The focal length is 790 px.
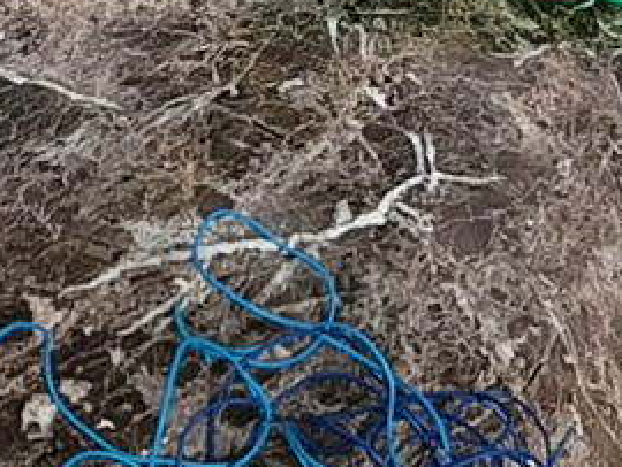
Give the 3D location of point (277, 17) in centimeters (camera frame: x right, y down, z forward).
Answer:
(-1.6, -10.7, 38.2)

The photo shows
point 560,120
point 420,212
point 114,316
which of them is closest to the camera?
point 114,316

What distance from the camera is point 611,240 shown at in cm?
41.6

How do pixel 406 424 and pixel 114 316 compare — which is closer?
pixel 114 316

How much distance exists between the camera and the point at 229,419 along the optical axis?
0.277 meters

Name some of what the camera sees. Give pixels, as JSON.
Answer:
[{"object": "blue cables", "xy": [316, 445]}]

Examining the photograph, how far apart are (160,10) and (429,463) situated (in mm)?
232

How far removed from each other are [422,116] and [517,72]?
0.090 m

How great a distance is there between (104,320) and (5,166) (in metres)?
0.071

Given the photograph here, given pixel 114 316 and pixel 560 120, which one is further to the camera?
pixel 560 120

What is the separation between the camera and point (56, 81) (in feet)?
1.018

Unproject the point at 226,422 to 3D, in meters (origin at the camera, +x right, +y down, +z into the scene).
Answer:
(-0.030, 0.067, 0.276)

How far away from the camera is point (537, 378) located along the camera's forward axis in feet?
1.141

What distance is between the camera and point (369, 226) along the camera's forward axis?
34.5 cm

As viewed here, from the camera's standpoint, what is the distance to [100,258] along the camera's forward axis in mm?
283

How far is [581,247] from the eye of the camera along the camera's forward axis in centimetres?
40.2

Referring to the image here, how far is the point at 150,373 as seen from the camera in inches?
10.71

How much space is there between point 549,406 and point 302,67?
19.5 centimetres
